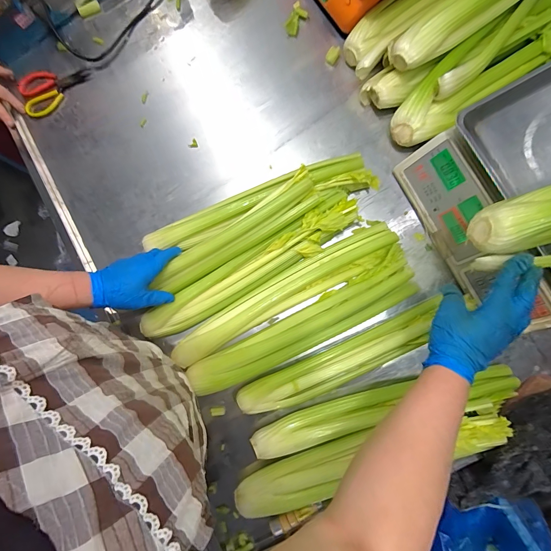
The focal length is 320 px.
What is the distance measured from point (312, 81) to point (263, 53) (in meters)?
0.11

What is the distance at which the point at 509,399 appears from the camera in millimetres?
550

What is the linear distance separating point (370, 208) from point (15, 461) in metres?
0.58

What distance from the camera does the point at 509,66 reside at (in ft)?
1.84

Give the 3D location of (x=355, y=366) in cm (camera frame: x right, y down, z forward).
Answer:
(13.0, 15.2, 54.5)

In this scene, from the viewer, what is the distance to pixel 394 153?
0.62 metres

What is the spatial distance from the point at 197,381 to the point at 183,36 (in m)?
0.69

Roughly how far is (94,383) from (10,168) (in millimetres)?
1665

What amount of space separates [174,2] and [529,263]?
80.4 cm

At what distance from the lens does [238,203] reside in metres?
0.56

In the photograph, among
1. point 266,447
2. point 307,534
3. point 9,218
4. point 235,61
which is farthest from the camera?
point 9,218

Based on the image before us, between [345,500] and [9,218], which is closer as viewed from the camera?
[345,500]

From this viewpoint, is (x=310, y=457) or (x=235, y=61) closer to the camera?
(x=310, y=457)

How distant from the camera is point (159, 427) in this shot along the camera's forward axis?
268 mm

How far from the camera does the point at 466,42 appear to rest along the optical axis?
543 mm

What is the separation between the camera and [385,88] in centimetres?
56.9

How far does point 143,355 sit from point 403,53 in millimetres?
586

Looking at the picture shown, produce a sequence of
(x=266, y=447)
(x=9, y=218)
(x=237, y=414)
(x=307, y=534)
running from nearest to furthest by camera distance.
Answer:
(x=307, y=534)
(x=266, y=447)
(x=237, y=414)
(x=9, y=218)

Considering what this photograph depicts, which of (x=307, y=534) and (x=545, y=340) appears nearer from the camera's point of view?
(x=307, y=534)

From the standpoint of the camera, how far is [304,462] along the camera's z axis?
53.4 centimetres

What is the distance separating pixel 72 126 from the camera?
2.105 ft

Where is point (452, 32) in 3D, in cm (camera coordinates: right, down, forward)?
(26.6, -37.0, 52.4)

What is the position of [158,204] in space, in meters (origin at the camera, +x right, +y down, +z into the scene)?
(-0.235, -0.140, 0.625)
